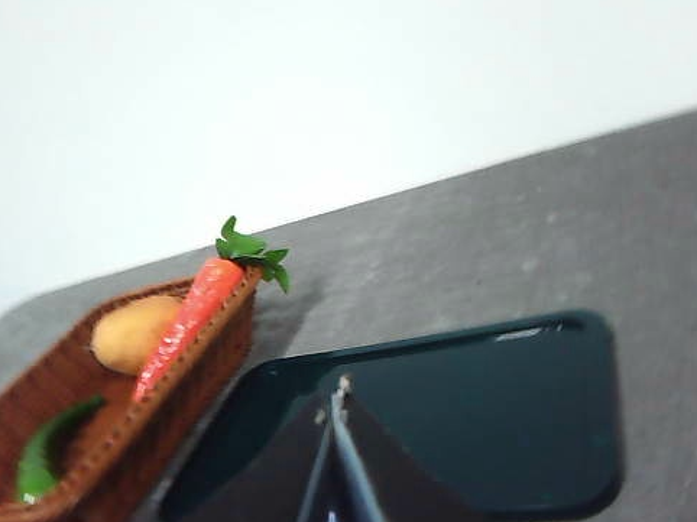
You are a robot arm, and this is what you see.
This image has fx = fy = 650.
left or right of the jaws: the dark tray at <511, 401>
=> My answer: right.
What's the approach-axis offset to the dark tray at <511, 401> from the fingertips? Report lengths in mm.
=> Looks like 197 millimeters.
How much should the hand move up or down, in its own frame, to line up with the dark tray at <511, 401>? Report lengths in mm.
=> It's 119 millimeters down.
